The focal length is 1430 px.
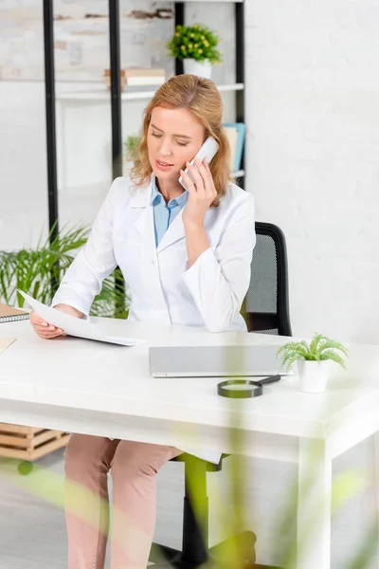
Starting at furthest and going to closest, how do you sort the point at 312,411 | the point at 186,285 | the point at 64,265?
the point at 64,265, the point at 186,285, the point at 312,411

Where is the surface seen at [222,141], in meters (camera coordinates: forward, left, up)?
(3.23, -0.07, 0.32)

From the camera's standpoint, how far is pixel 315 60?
584 cm

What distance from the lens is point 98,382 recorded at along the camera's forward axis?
235 cm

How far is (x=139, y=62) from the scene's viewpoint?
5.80m

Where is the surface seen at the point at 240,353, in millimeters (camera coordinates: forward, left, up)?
(543, -19, -26)

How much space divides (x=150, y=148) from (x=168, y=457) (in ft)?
2.51

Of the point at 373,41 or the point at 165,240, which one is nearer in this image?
the point at 165,240

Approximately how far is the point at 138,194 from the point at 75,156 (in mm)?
2146

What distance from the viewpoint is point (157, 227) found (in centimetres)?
320

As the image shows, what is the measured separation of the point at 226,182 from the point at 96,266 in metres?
0.36

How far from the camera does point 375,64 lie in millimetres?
5707

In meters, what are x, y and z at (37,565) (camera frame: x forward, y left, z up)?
(3.59, 0.38, -0.71)

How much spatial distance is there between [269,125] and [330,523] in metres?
5.41

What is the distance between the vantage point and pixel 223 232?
123 inches

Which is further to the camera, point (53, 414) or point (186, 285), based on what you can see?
point (186, 285)

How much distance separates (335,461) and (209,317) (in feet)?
5.48

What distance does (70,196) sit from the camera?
536 centimetres

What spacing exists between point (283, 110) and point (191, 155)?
2.93 m

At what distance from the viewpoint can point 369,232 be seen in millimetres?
5936

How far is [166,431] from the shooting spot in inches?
87.5

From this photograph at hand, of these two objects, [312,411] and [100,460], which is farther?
[100,460]

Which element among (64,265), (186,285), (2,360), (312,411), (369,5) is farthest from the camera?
(369,5)
